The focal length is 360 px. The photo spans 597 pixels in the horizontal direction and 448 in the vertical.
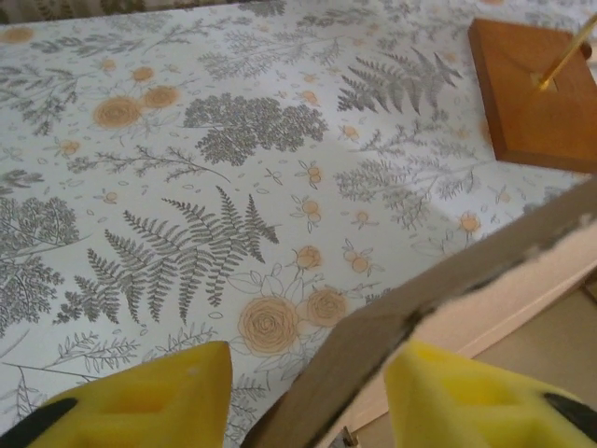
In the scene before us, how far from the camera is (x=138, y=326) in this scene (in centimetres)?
23.6

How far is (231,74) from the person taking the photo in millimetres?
367

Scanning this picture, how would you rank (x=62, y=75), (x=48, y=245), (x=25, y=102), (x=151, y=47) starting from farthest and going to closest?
(x=151, y=47) → (x=62, y=75) → (x=25, y=102) → (x=48, y=245)

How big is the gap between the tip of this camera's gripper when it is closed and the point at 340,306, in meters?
0.16

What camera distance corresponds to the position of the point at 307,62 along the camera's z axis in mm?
387

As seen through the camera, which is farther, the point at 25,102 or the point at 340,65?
the point at 340,65

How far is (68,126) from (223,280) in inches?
8.01

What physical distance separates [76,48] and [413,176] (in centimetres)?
36.0

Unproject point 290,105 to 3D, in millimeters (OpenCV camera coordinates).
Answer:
(-11, -115, 351)

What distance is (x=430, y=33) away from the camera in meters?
0.44

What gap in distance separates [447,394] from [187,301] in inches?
8.30

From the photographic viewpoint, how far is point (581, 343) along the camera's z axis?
24.2 centimetres

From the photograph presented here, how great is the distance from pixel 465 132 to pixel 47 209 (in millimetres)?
371

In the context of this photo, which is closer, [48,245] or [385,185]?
[48,245]

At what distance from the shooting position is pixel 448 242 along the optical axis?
288mm

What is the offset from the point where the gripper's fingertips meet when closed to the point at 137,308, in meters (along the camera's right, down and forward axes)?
(-0.111, 0.022, 0.148)

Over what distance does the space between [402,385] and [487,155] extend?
0.32 meters

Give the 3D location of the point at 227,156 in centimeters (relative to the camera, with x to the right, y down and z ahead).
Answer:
(-6.4, -5.9, 31.3)

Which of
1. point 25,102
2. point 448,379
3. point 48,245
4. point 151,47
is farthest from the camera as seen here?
point 151,47

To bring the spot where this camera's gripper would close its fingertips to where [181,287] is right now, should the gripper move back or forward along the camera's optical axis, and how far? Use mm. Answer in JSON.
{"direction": "forward", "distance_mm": 157}

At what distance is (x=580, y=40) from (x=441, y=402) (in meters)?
0.41

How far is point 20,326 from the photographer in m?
0.23

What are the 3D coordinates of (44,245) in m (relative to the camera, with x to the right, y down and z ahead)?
(-0.185, 0.015, 0.258)

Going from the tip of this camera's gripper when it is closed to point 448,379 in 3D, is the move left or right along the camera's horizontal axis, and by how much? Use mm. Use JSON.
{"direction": "right", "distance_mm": 27}

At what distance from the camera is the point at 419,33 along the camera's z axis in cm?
43.4

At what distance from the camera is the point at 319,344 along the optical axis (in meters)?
0.24

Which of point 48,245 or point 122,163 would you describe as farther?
point 122,163
